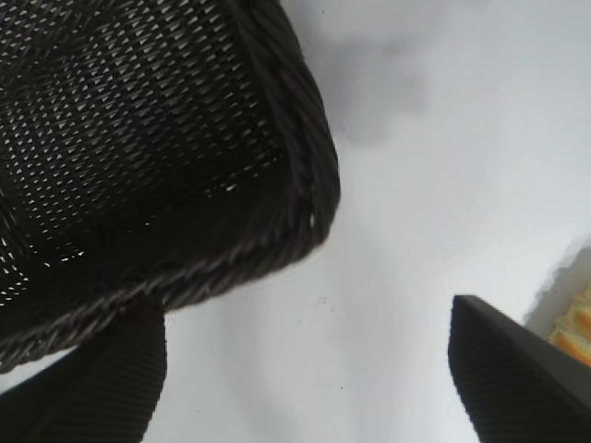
Q: Seen from the camera, which is farther off, the spot at <339, 428> or the spot at <466, 337>?
A: the spot at <339, 428>
Q: The spot at <93, 124> is how far from the camera in centimetres? Round it.
A: approx. 32 centimeters
Q: Does the spot at <84, 137> appear closer to the camera than the spot at <572, 109> in this picture? (yes/no)
A: no
